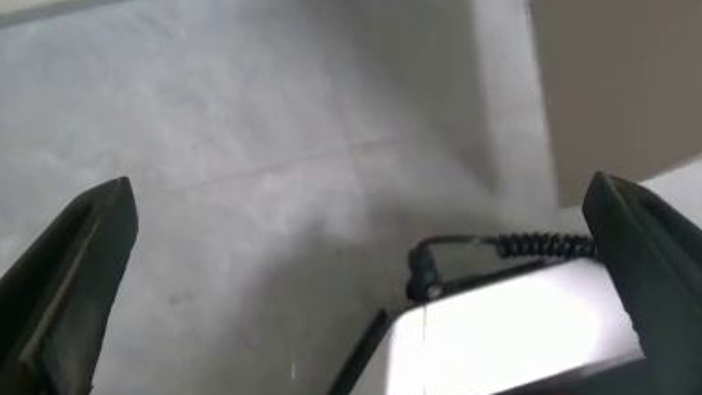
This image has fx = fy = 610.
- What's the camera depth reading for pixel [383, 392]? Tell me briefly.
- Around 496 millimeters.
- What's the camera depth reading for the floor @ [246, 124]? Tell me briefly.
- 788 millimeters.
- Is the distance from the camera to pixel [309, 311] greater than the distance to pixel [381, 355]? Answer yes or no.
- yes
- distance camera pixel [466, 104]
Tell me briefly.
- Approximately 831 millimeters.
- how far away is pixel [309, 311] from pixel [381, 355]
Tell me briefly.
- About 263 millimeters.
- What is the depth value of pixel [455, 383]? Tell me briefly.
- Looks like 505 millimeters.
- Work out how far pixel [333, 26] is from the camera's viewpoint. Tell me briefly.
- That's 828 millimeters.
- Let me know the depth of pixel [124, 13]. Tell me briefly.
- Roughly 794 millimeters from the viewpoint.
